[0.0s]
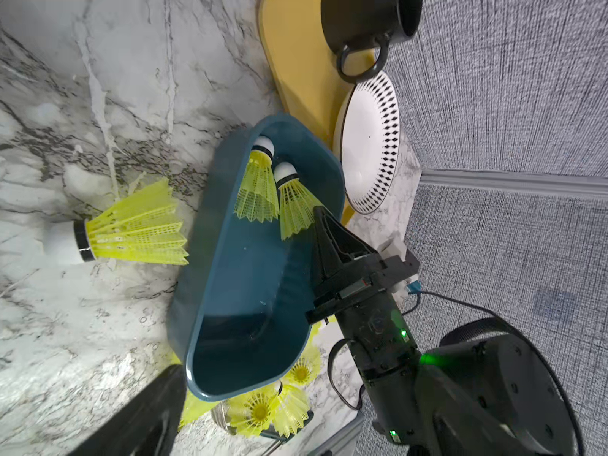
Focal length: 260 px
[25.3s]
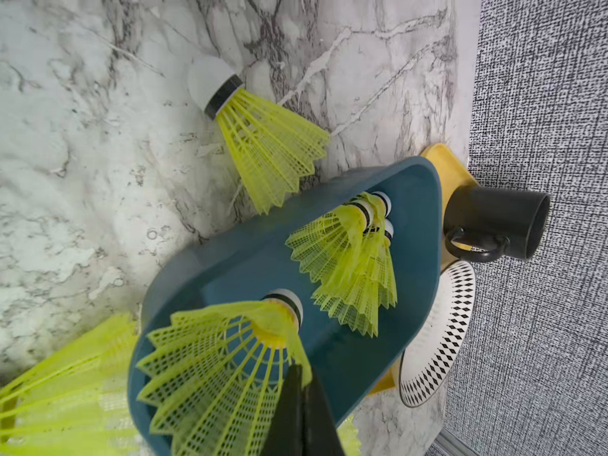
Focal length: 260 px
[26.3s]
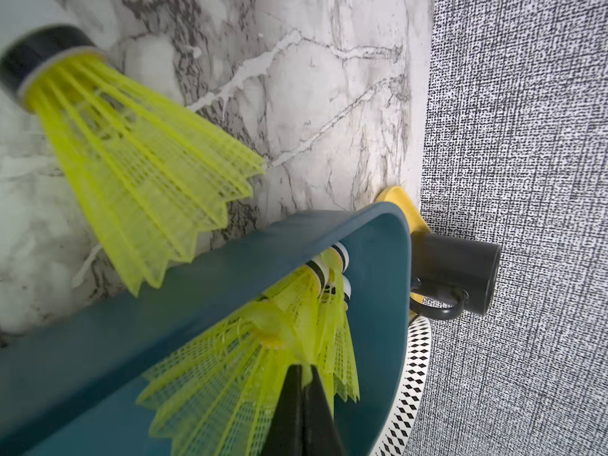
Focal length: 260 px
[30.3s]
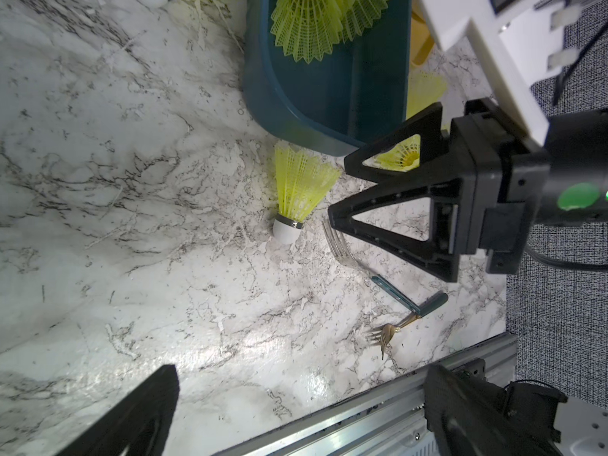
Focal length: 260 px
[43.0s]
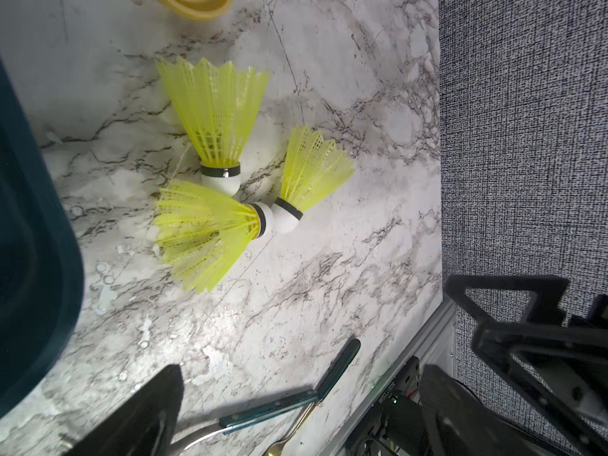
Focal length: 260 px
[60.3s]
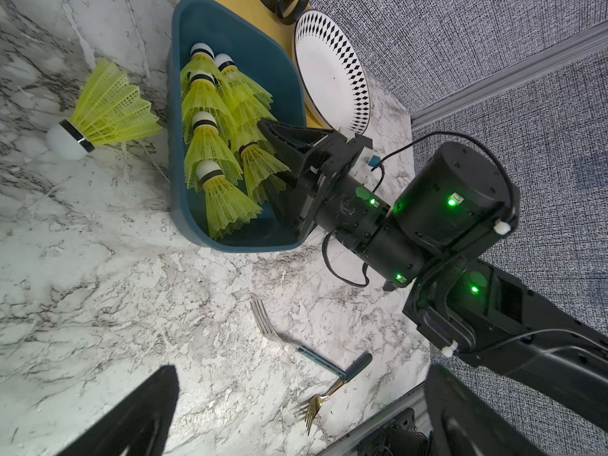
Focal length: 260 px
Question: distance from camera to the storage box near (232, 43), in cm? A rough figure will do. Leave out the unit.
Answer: 30

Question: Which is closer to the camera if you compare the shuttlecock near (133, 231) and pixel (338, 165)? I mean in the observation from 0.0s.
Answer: shuttlecock near (133, 231)

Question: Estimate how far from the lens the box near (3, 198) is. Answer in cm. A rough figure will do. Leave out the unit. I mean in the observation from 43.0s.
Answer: 11

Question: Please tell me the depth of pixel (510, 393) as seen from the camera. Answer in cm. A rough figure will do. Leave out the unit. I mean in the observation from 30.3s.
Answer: 37

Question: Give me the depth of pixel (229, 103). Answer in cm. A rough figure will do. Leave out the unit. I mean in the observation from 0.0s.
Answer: 25

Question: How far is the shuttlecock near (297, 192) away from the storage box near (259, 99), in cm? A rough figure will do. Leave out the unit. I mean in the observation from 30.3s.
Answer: 8

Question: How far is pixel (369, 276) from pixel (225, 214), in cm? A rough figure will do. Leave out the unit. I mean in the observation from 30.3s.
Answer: 20

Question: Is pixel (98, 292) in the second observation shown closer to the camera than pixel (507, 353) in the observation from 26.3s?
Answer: yes

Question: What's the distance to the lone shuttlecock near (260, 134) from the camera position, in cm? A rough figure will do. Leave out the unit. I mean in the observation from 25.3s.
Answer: 14

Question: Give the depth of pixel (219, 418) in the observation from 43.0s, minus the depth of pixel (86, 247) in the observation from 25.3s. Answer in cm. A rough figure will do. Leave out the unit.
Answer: 7

